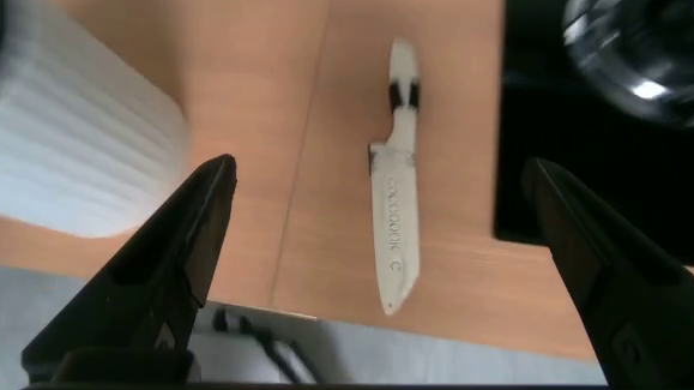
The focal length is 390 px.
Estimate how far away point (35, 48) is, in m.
0.24
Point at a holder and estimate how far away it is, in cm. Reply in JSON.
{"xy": [67, 141], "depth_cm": 26.6}
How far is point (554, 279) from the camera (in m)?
0.36
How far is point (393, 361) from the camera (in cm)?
107.6
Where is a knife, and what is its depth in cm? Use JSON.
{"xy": [396, 219], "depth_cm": 37.3}
